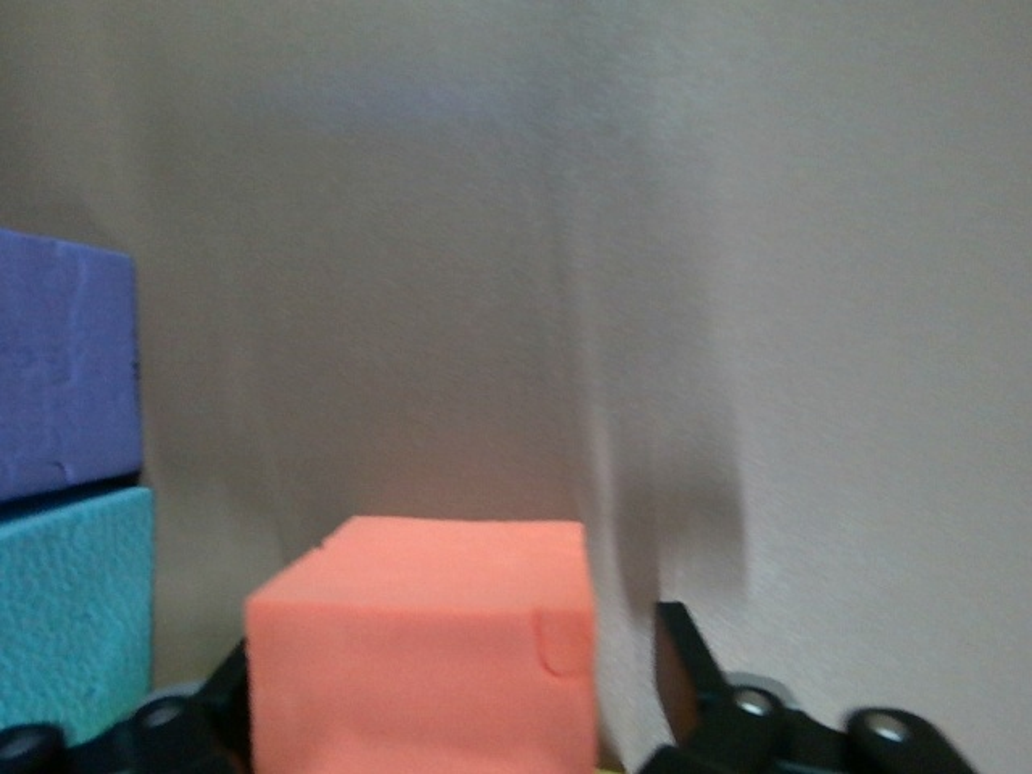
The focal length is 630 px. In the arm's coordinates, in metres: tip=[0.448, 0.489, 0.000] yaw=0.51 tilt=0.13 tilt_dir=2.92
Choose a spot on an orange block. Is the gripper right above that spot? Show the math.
Orange block: pixel (423, 647)
Where the gripper would land: (478, 616)
Offset right in the image ≈ 0.000 m
Offset up in the image ≈ 0.018 m (as if seen from straight overhead; perspective puts the point's pixel below the landing spot)
Image right, in the arm's axes = (cos(yaw), sin(yaw)) = (cos(0.51), sin(0.51)) = (0.873, 0.488)
Image up, in the arm's axes = (-sin(yaw), cos(yaw)) = (-0.488, 0.873)
Move = offset right × image right + offset up × image up = 0.000 × (0.873, 0.488) + 0.018 × (-0.488, 0.873) = (-0.009, 0.016) m
Goal = tip + move = (0.448, 0.489) + (-0.009, 0.016) = (0.439, 0.505) m
Length of the move = √((-0.009)² + 0.016²) = 0.018 m
Lined up (within 0.02 m)? 0.018 < 0.02, so yes
